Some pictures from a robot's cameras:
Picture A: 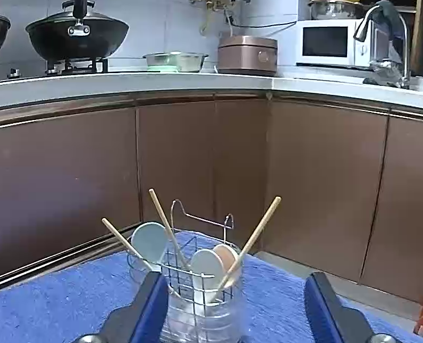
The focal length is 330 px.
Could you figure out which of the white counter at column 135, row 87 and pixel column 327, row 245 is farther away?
pixel column 327, row 245
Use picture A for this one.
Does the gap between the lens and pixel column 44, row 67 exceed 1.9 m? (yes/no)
No
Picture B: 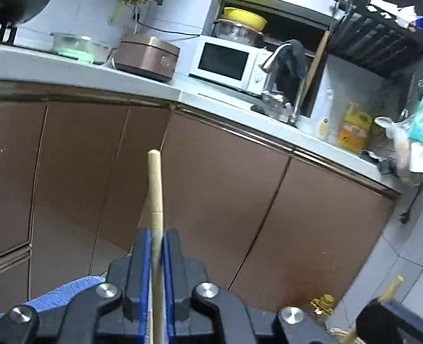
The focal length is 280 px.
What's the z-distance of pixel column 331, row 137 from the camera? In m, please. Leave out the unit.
1.376
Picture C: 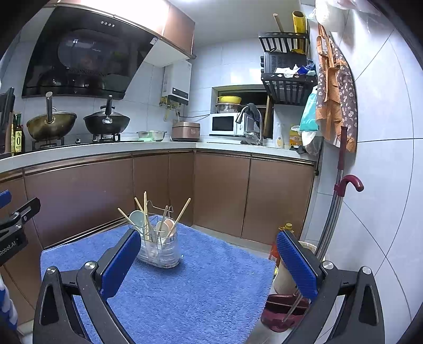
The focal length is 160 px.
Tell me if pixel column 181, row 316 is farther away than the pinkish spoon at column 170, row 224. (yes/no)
No
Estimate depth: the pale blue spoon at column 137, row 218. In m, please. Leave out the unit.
0.430
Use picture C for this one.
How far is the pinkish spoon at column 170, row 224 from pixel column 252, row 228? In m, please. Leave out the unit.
0.919
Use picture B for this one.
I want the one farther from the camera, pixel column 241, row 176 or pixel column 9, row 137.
pixel column 241, row 176
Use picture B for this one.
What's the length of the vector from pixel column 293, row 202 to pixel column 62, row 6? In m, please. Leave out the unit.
1.197
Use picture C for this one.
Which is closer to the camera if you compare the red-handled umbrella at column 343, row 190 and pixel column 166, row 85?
red-handled umbrella at column 343, row 190
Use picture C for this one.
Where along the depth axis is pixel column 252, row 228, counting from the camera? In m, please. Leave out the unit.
1.190
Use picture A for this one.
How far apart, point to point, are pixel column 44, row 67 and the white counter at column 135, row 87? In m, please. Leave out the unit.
0.598
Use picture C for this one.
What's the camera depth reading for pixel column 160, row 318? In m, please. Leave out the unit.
0.247
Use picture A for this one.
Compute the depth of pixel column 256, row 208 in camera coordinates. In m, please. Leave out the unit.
1.301
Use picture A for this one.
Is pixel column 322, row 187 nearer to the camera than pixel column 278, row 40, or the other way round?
pixel column 322, row 187
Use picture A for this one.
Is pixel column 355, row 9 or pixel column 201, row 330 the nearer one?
pixel column 201, row 330
